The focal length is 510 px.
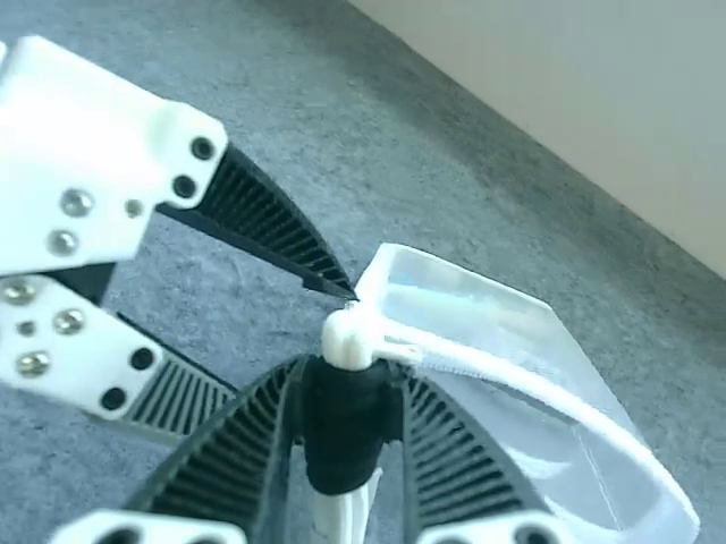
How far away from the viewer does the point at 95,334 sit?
0.392ft

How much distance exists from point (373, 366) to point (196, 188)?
66 mm

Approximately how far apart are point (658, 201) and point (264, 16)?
1.357 ft

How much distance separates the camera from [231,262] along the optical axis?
12.51 inches

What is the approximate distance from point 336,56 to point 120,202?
437 millimetres

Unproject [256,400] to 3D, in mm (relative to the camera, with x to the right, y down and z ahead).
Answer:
(-24, 26, 104)

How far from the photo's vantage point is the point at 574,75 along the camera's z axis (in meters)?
0.463

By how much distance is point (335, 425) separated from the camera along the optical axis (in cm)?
11.5

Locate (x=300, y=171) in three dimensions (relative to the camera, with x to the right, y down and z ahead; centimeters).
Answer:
(-5.8, -7.6, 38.6)

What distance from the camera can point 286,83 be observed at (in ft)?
1.476

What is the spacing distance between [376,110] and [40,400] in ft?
1.133

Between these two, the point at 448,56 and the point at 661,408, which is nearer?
the point at 661,408

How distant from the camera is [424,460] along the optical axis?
0.090m

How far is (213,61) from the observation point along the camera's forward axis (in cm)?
43.7

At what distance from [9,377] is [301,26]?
0.488 m

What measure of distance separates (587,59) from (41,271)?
46.5 cm

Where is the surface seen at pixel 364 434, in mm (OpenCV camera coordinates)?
(-3, 37, 116)

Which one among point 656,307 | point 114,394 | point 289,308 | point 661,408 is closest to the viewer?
point 114,394

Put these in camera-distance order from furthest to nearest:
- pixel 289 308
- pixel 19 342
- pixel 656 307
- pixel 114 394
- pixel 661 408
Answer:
pixel 656 307 > pixel 661 408 > pixel 289 308 > pixel 114 394 > pixel 19 342

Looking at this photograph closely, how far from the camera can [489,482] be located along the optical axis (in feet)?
0.270

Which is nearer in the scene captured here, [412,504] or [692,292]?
[412,504]

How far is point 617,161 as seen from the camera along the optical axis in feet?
1.558

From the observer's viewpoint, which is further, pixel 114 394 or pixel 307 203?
pixel 307 203
